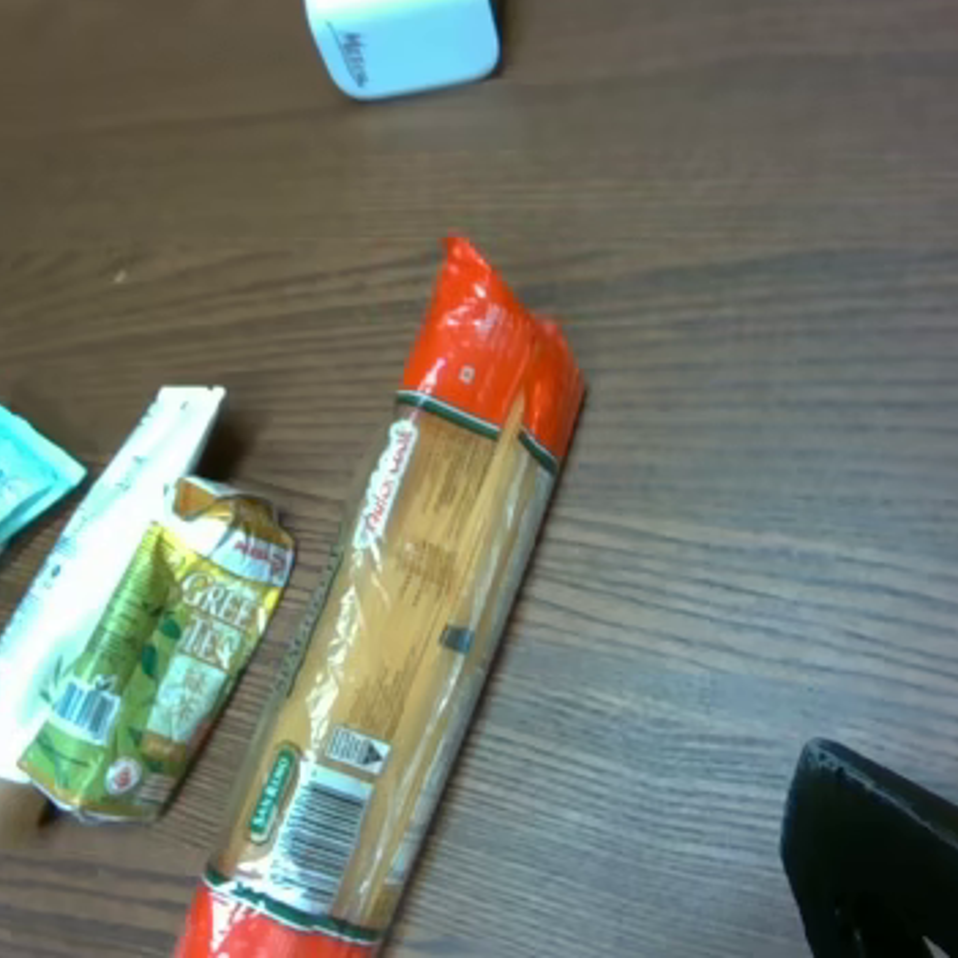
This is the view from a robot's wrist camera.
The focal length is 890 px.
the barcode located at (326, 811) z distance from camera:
11.5 inches
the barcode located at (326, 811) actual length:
1.5 inches
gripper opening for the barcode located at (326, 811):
1.0 inches
